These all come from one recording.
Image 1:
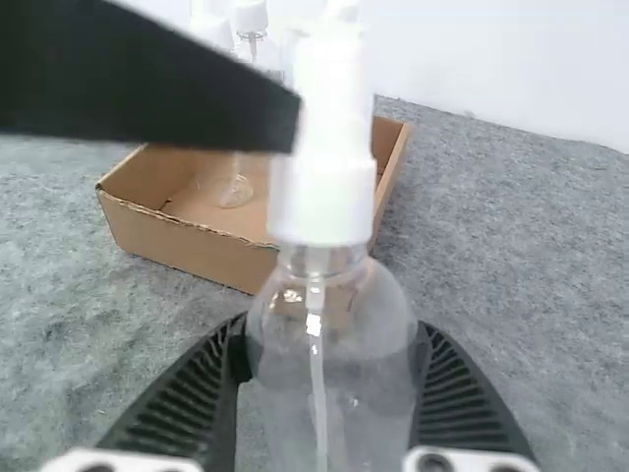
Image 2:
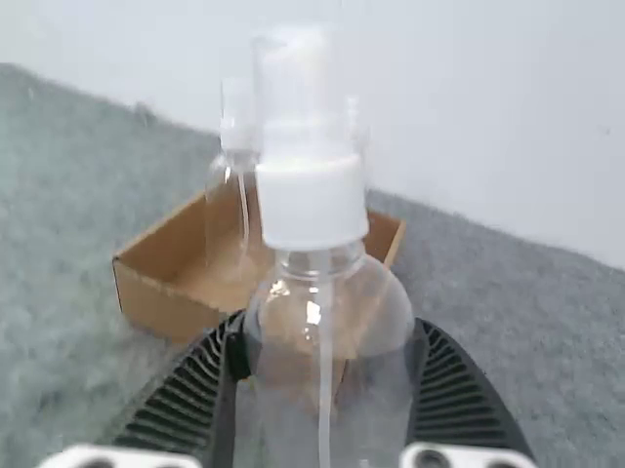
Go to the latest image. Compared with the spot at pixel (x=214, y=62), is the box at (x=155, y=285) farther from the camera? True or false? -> false
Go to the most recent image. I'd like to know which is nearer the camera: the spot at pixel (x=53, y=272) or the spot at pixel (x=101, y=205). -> the spot at pixel (x=53, y=272)
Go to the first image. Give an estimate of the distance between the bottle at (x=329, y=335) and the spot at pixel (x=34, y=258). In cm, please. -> 28.5 cm
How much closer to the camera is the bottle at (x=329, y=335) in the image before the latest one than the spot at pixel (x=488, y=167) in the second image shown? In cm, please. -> 41.1 cm
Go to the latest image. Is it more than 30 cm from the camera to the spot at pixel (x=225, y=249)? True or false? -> true
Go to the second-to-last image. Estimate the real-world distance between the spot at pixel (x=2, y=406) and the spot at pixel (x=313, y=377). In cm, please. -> 20.9 cm
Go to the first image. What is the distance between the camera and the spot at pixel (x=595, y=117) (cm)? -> 47.6 cm
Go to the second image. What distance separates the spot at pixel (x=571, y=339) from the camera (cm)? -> 39.5 cm
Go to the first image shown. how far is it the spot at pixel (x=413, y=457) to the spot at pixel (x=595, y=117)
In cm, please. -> 51.1 cm
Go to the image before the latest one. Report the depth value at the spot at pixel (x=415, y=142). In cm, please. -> 44.5 cm
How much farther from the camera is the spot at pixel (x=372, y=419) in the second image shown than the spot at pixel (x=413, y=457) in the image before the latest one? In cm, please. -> 3.4 cm
